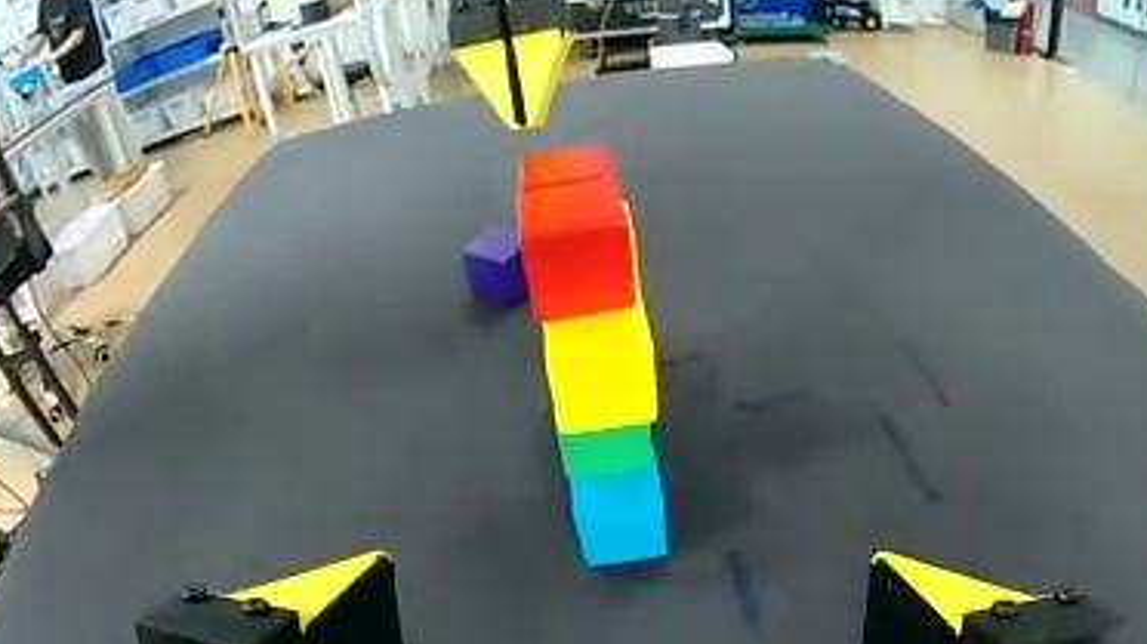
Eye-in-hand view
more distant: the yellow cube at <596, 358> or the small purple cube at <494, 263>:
the small purple cube
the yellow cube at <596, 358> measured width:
3.1 cm
